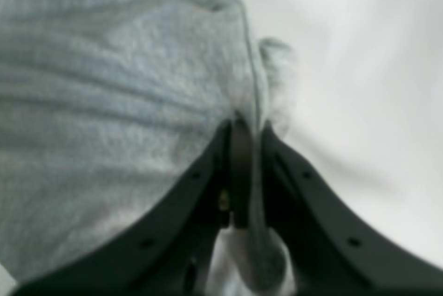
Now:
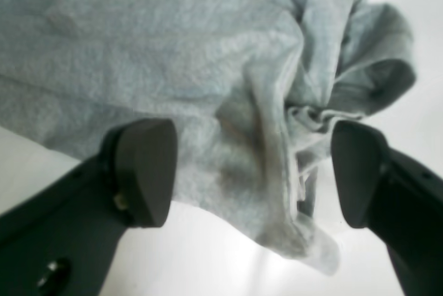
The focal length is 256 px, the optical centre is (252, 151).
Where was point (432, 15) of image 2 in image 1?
[442, 82]
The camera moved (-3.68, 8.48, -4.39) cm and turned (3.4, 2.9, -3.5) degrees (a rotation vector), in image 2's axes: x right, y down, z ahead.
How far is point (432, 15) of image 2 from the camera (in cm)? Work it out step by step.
Same point in image 1: (442, 82)
Lens distortion: small
With the camera's turn undone = (442, 82) rotated by (-3.4, -2.9, 3.5) degrees = (424, 111)
Disparity in y = 111 - 15 = 96 px
Pixels from centre = 111 - 151 = -40 px
Depth = (focal length * move down - pixels from centre * move ahead) / disparity = (256 * 8.48 - (-40) * (-4.39)) / 96 = (2170.88 - 175.6) / 96 = 1995.28 / 96 = 20.8 cm
